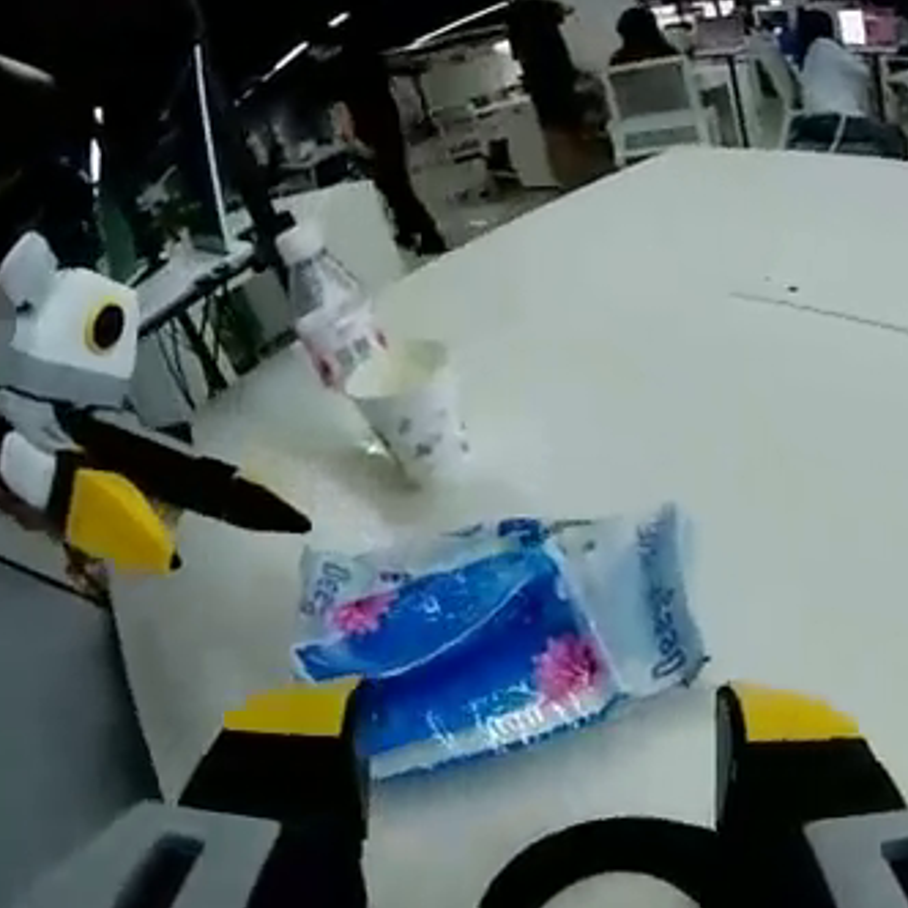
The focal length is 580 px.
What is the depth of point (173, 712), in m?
0.268
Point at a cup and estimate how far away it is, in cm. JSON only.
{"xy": [403, 392], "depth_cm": 32.7}
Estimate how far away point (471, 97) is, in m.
4.654
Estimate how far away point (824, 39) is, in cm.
210.2
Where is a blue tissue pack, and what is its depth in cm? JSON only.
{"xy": [504, 633], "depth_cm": 23.7}
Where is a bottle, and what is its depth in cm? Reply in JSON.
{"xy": [340, 337], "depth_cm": 37.2}
